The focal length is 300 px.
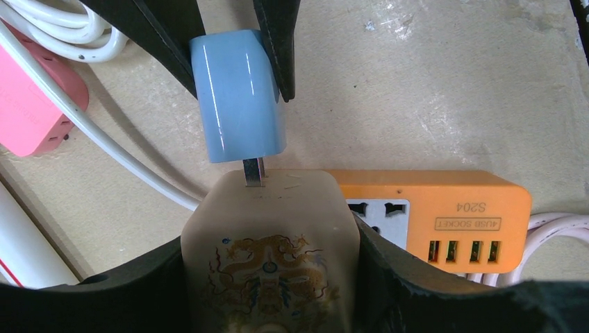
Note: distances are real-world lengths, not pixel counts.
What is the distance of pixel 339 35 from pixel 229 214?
0.382 feet

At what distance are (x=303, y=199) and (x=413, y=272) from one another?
43 mm

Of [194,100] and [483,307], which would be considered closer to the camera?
[483,307]

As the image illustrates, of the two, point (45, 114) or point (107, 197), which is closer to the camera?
point (45, 114)

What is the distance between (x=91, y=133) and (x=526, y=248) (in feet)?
0.844

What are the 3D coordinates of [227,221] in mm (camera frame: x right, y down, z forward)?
(-22, 16, 93)

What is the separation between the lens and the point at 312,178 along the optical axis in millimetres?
127

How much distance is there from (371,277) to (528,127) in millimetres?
143

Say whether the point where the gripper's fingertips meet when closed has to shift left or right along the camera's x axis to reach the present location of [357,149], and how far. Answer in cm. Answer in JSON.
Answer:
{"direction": "right", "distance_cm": 4.2}

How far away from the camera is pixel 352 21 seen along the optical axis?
0.520 feet

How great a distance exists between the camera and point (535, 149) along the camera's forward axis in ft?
0.562

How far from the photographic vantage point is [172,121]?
0.173 metres

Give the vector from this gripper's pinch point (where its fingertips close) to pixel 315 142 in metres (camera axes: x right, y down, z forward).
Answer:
(0.018, -0.040, 0.026)

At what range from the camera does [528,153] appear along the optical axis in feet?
0.564

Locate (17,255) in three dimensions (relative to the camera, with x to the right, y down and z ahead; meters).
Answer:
(-0.164, 0.050, 0.171)

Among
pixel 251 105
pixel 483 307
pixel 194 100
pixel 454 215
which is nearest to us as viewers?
pixel 483 307

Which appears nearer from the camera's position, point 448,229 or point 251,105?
point 251,105

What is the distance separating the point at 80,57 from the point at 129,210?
0.091 metres

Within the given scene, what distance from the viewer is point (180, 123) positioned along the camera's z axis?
0.173 meters

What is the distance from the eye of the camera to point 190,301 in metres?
0.097

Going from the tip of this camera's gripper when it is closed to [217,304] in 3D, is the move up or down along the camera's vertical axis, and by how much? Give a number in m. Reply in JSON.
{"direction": "down", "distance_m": 0.019}

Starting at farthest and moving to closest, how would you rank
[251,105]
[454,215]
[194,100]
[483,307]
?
[194,100], [454,215], [251,105], [483,307]

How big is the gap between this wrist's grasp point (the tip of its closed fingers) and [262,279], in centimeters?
5.6

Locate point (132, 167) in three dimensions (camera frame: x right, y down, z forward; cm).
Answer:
(-9.7, -0.1, 17.2)

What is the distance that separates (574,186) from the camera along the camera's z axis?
176mm

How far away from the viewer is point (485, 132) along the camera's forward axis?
0.170 meters
